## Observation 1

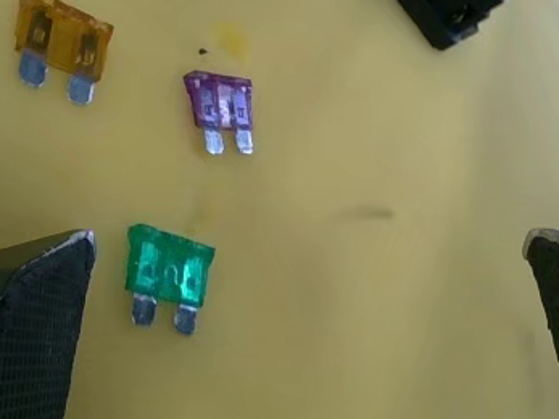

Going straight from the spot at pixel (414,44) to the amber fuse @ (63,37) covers 150 mm.
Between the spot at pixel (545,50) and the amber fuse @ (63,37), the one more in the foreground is the amber fuse @ (63,37).
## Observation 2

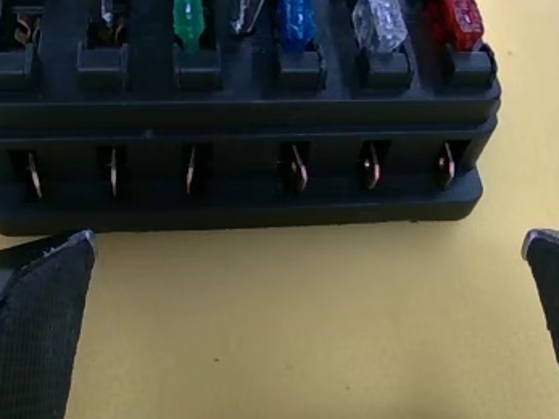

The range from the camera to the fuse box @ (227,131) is 108 mm.
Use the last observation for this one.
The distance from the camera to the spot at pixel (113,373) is 107 mm.
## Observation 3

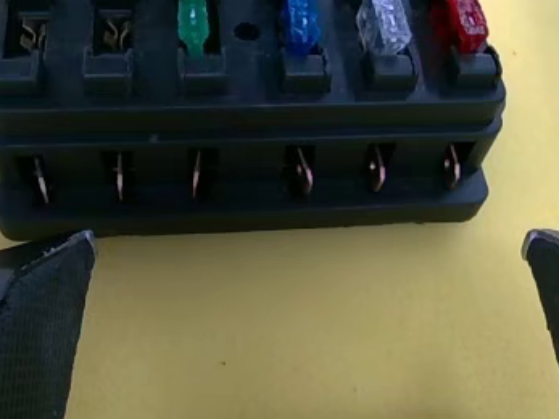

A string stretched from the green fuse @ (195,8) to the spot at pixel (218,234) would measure 44 mm.
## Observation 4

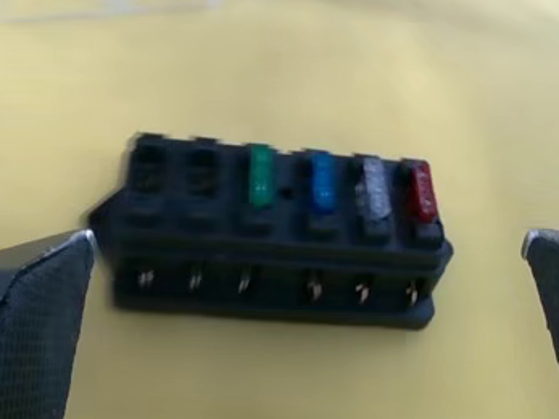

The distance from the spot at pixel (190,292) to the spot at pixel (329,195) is 47 mm.
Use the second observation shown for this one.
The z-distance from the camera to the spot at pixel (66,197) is 112 mm.
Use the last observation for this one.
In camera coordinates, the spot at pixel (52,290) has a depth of 83 mm.
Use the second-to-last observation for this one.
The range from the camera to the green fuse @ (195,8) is 103 mm.
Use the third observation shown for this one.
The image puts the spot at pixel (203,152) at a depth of 111 mm.
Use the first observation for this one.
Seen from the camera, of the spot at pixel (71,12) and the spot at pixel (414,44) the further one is the spot at pixel (414,44).
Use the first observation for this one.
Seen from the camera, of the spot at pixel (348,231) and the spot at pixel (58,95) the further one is the spot at pixel (348,231).
